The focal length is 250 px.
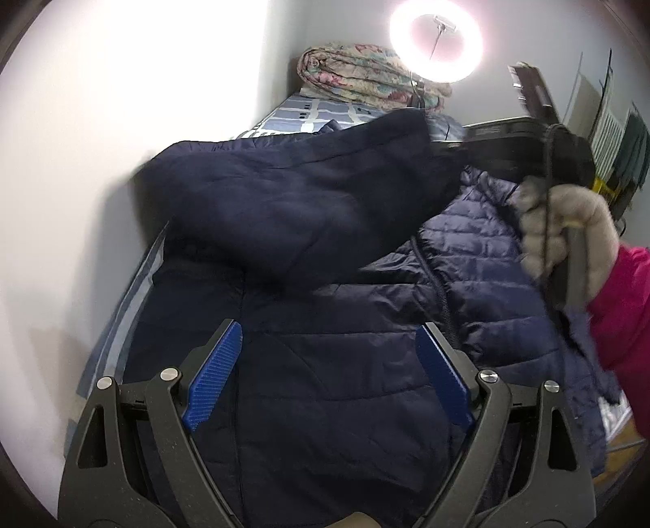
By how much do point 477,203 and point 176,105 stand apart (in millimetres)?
533

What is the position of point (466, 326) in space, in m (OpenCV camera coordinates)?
(0.146, 0.067, 0.223)

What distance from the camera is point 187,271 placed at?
0.749 feet

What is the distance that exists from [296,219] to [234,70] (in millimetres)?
455

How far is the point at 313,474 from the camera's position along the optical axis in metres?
0.124

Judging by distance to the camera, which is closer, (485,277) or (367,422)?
(367,422)

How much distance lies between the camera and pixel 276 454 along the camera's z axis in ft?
0.434

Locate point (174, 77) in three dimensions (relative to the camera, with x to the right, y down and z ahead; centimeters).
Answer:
(-20.5, -25.0, 23.0)

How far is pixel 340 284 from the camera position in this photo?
244mm

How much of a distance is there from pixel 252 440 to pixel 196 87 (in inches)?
18.03

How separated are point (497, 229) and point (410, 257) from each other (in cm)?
20.8

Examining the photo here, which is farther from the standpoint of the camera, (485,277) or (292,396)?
(485,277)

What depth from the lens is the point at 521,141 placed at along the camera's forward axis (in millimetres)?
134

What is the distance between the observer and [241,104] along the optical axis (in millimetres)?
504

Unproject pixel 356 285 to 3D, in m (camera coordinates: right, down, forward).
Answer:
(0.031, 0.024, 0.245)

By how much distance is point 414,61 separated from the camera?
48.0cm

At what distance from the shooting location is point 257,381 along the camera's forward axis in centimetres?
16.9

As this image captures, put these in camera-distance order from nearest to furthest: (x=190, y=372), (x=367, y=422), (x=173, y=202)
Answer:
(x=190, y=372) → (x=367, y=422) → (x=173, y=202)

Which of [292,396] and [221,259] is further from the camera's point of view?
[221,259]

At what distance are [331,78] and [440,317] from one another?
1079 millimetres

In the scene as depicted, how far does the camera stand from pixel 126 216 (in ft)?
0.727

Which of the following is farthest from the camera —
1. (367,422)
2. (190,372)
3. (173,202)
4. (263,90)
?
(263,90)

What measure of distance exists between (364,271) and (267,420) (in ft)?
0.560
